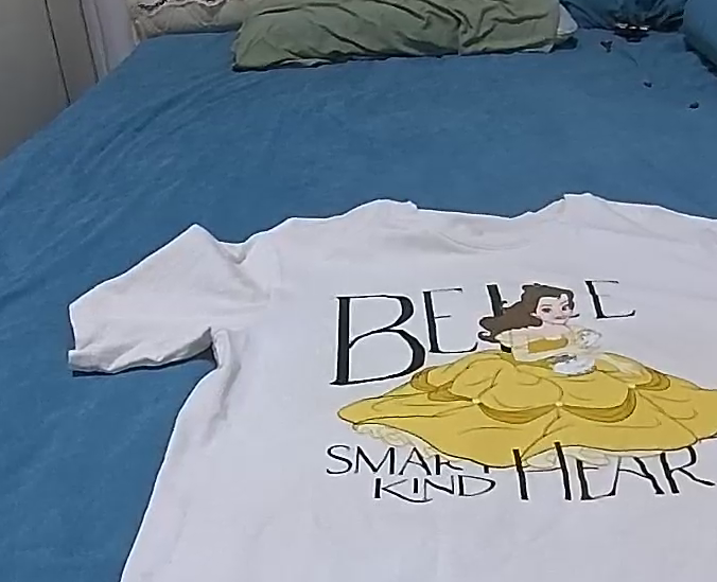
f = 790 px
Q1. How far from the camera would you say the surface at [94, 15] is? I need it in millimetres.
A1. 1807 mm

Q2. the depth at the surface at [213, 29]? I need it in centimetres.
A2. 171.5 cm

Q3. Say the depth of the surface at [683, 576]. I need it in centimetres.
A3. 34.7 cm

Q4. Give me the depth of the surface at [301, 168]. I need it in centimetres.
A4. 90.7 cm

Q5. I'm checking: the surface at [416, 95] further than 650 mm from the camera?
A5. Yes

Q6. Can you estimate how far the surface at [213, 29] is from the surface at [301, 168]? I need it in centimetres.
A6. 96.4 cm

